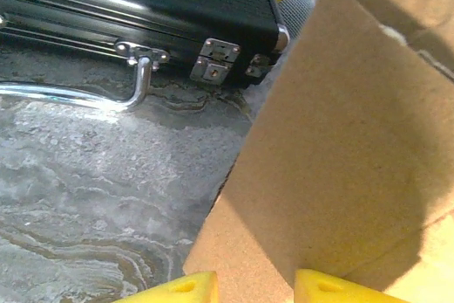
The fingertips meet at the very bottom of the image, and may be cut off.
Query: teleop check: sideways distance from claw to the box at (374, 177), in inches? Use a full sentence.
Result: The left-right offset of the box at (374, 177) with respect to the end effector is 1.0 inches right.
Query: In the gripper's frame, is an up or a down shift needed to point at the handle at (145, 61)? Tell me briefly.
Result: It's up in the gripper's frame.
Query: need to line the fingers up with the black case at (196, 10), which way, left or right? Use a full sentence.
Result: The side of the gripper that the black case at (196, 10) is on is the left.
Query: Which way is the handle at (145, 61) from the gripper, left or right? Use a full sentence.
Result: With respect to the fingers, the handle at (145, 61) is located on the left.
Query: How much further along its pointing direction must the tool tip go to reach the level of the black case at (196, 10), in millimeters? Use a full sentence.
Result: Along where the gripper points, the separation between its tips and the black case at (196, 10) is 171 millimeters.
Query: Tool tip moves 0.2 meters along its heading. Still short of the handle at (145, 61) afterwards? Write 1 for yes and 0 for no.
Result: 0
